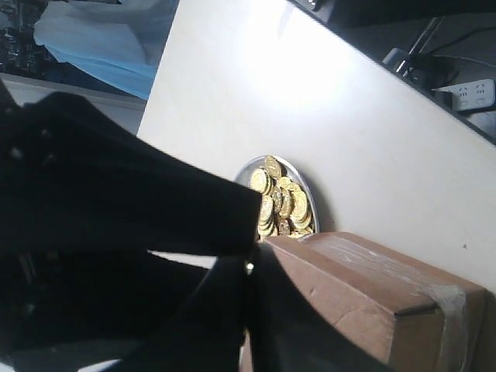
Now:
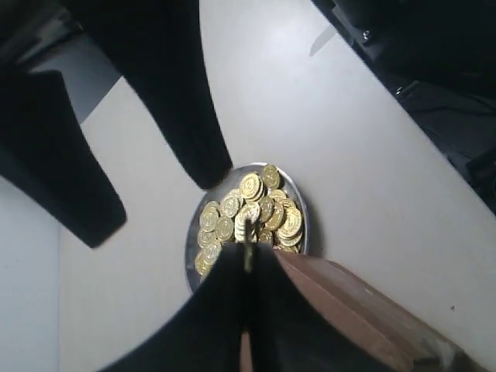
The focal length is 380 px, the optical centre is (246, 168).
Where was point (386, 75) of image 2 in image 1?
[346, 32]
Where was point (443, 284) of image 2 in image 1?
[448, 224]
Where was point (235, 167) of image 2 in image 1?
[243, 168]
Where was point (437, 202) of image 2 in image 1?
[422, 143]
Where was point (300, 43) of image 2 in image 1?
[267, 29]
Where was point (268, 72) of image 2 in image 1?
[249, 67]
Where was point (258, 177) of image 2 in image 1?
[263, 171]
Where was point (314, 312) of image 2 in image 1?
on the gripper
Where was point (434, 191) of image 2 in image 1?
[417, 133]
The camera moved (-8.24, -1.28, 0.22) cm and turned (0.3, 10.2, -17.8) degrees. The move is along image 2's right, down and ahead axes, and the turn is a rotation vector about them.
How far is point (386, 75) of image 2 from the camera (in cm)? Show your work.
Same point in image 1: (346, 32)
Lens distortion: small
Corrected for the turn = (346, 32) rotated by (-0.3, -10.2, 17.8) degrees = (312, 65)
Shift in x = 312 - 386 = -74 px
Pixels from centre = 312 - 246 = 66 px
Depth = (focal length * move right - pixels from centre * move ahead) / shift = (380 * (-8.24) - 66 * 0.22) / (-74) = (-3131.2 - 14.52) / (-74) = -3145.72 / (-74) = 42.5 cm
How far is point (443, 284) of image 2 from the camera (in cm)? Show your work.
Same point in image 1: (448, 224)
Lens distortion: small
Corrected for the turn = (448, 224) rotated by (-0.3, -10.2, 17.8) degrees = (345, 267)
Shift in x = 345 - 443 = -98 px
Pixels from centre = 345 - 246 = 99 px
Depth = (focal length * move right - pixels from centre * move ahead) / shift = (380 * (-8.24) - 99 * 0.22) / (-98) = (-3131.2 - 21.78) / (-98) = -3152.98 / (-98) = 32.2 cm
